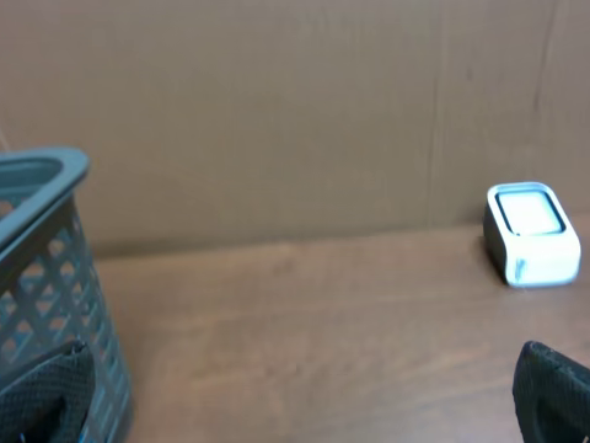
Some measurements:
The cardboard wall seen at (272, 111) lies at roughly 57.3 centimetres from the camera.
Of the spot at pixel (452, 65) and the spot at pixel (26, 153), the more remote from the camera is the spot at pixel (452, 65).
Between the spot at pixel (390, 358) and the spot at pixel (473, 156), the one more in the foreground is the spot at pixel (390, 358).
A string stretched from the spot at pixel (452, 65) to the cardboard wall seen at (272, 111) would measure 25.3 centimetres.
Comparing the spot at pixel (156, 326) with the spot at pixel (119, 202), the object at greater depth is the spot at pixel (119, 202).
